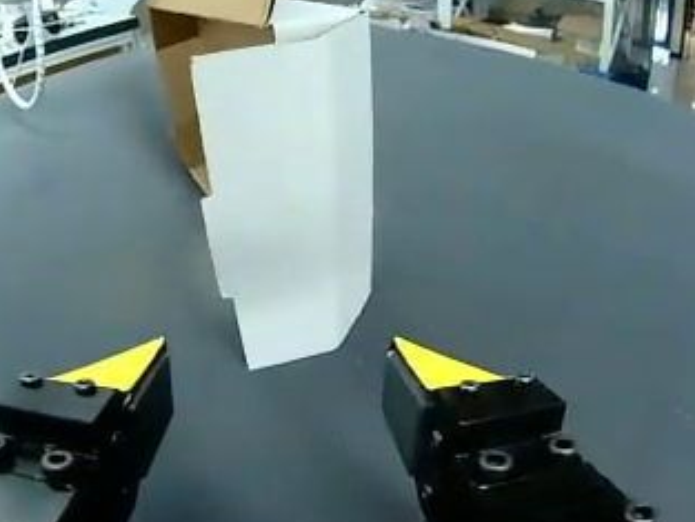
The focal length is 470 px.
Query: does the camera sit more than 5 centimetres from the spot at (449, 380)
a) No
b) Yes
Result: b
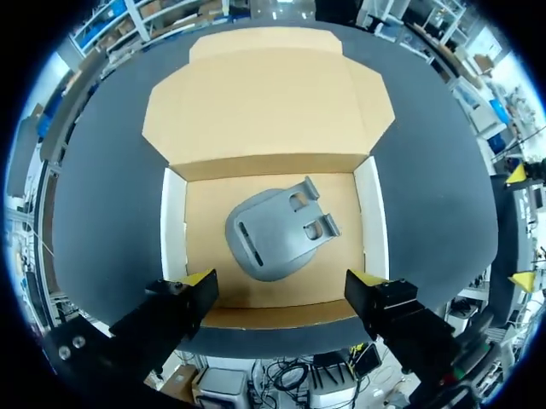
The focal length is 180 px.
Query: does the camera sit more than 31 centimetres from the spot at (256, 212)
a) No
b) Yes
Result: a
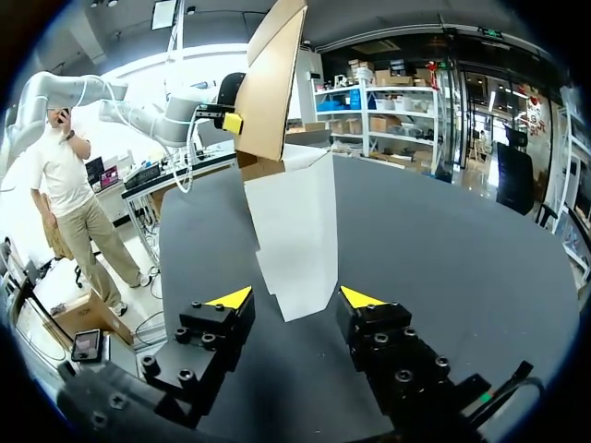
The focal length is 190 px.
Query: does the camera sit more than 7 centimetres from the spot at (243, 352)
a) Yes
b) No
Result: a
